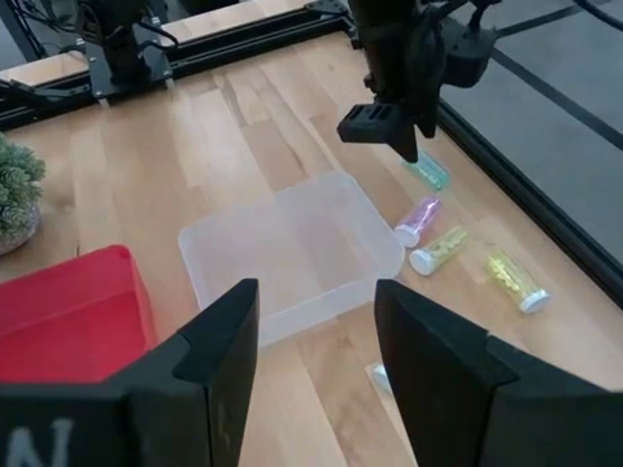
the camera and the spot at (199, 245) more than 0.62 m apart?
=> No
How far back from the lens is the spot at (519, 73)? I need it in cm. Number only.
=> 213.2
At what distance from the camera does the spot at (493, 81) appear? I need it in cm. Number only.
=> 210.4
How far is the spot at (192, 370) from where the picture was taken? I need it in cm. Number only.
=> 6.2
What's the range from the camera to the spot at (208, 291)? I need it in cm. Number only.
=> 42.3
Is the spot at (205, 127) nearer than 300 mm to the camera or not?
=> No
